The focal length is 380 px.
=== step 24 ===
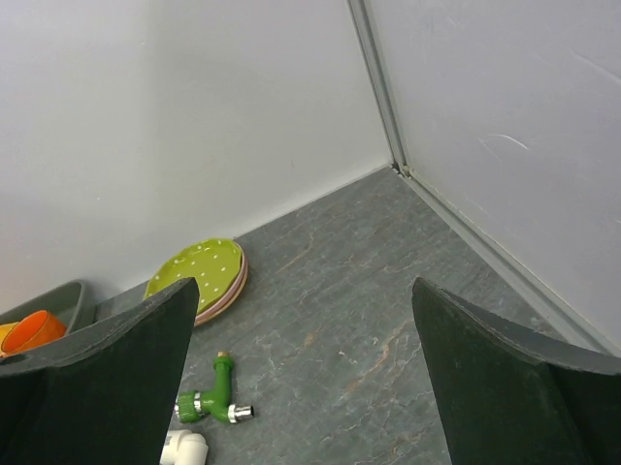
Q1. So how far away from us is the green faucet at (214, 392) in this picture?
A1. 49.7 centimeters

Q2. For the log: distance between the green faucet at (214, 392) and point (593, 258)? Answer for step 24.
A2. 46.5 centimeters

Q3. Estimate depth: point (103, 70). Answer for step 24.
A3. 62.5 centimeters

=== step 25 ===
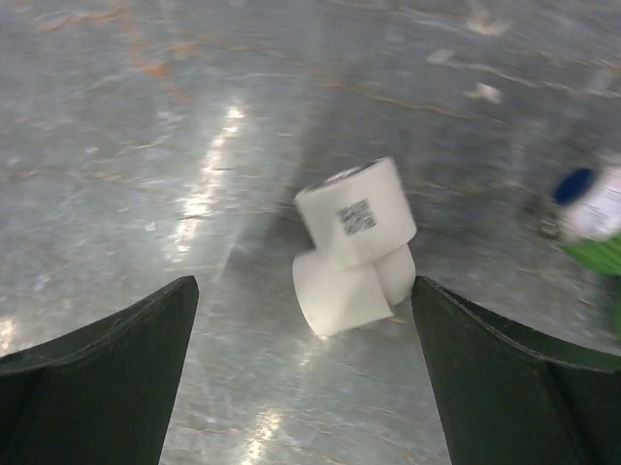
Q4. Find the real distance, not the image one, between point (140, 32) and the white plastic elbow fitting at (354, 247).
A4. 12.3 centimeters

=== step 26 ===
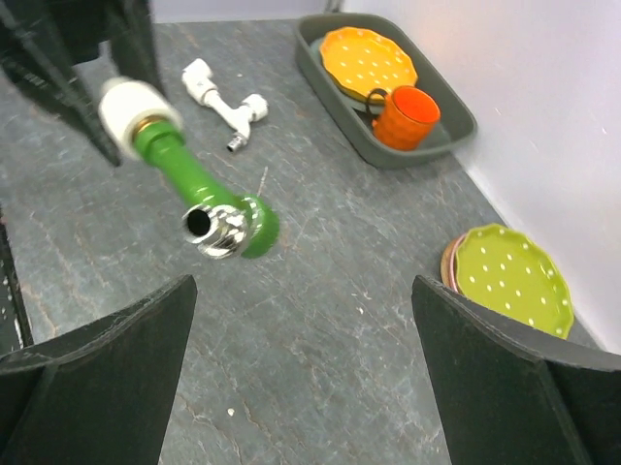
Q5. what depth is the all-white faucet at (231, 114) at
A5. 57.6 centimeters

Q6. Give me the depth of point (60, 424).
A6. 6.9 centimeters

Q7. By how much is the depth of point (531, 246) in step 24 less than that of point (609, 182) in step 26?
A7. 7.6 centimeters

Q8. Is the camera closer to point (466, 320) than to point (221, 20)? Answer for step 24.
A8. yes

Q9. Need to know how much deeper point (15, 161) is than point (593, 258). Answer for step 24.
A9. 29.0 centimeters

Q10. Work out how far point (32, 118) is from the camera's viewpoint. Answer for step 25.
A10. 16.6 centimeters

